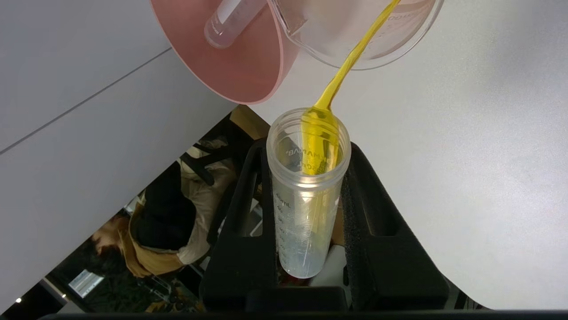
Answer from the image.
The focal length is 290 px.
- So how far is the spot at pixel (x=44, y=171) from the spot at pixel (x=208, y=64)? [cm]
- 29.4 centimetres.
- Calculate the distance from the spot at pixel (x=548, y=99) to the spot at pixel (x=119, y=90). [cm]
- 46.9 centimetres.
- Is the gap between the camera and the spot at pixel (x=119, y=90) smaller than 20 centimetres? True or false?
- False.
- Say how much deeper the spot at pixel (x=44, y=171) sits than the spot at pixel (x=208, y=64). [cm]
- 9.8 centimetres.
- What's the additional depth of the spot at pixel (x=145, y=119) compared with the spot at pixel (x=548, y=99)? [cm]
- 32.6 centimetres.
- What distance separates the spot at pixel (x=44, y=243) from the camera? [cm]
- 51.9 centimetres.
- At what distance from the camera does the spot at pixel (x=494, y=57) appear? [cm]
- 19.8 centimetres.
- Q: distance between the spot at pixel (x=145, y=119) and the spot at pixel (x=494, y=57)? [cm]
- 51.0 centimetres.
